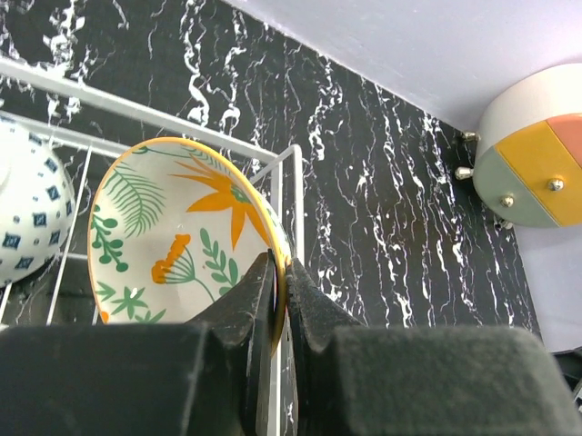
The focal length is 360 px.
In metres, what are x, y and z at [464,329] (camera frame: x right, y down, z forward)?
(0.017, 0.011, 0.034)

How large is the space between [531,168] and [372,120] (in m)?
0.277

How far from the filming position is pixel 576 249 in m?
0.709

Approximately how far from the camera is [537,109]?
558 millimetres

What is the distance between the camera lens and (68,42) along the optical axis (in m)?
0.337

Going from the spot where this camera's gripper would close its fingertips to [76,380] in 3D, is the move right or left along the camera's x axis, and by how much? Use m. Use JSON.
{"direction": "left", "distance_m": 0.017}

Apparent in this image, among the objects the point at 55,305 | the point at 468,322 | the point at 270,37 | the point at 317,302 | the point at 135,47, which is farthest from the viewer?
the point at 468,322

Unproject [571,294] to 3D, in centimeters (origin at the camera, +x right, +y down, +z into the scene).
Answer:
(57.1, 14.8, 70.0)

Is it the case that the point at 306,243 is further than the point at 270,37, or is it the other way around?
the point at 270,37

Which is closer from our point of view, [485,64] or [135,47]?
[135,47]

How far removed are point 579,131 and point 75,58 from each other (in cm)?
66.1

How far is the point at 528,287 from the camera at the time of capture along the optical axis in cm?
70.9

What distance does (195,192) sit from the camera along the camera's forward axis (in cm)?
18.5

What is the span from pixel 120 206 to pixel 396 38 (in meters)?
0.531

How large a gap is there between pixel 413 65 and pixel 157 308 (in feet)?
1.948

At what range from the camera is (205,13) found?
45.0cm

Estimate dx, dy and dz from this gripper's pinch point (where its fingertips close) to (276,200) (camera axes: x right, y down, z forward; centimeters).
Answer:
(-0.4, -3.5, 13.1)

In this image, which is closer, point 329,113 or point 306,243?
point 306,243

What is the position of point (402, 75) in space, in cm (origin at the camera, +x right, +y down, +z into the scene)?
(20.8, -25.5, 62.4)

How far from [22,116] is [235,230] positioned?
243mm

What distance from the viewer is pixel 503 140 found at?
1.903ft

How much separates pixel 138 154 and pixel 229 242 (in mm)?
62

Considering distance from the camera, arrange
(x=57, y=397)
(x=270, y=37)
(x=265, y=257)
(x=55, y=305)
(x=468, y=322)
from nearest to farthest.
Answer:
(x=57, y=397) < (x=265, y=257) < (x=55, y=305) < (x=270, y=37) < (x=468, y=322)

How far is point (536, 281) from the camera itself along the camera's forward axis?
0.736 m

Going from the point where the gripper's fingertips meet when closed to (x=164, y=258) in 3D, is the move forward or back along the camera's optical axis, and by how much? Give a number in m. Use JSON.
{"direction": "forward", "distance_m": 0.049}

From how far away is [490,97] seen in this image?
2.231ft

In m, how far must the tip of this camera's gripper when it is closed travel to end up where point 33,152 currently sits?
0.170
